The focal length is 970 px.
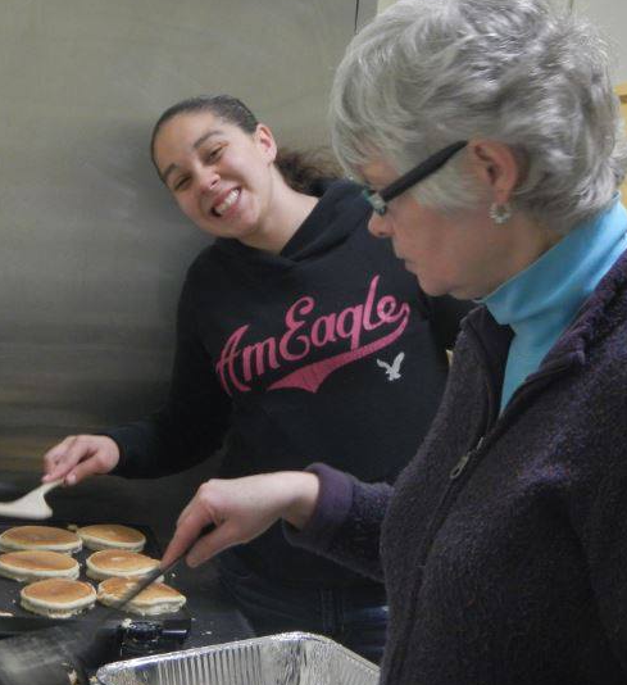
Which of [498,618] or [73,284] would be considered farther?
[73,284]

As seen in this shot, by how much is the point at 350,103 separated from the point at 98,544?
38.5 inches

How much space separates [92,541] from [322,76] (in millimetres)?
897

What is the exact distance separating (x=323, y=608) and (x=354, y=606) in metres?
0.04

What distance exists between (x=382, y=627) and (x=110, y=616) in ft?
1.24

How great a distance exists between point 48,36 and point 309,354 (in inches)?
27.9

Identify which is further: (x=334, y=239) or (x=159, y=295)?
(x=159, y=295)

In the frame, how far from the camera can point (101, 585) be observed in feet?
4.33

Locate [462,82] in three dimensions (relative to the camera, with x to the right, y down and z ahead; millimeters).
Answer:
(107, -187, 698)

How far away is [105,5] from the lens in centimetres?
162

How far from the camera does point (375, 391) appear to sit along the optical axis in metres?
1.39

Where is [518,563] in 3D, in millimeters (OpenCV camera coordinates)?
(143, 154, 682)

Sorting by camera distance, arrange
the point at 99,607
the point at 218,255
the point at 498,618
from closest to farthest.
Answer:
the point at 498,618, the point at 99,607, the point at 218,255

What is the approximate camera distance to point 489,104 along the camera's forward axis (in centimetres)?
70

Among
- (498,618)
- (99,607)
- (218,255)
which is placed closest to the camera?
(498,618)

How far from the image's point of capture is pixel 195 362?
61.7 inches

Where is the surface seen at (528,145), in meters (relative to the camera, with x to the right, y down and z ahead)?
(0.16, -0.14, 0.70)

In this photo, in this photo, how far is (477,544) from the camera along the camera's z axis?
27.7 inches

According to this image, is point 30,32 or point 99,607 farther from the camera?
point 30,32

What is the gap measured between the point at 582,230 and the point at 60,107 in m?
1.14

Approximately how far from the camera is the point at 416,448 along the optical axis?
4.57ft

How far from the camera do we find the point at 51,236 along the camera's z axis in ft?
5.41

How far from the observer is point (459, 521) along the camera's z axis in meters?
0.73
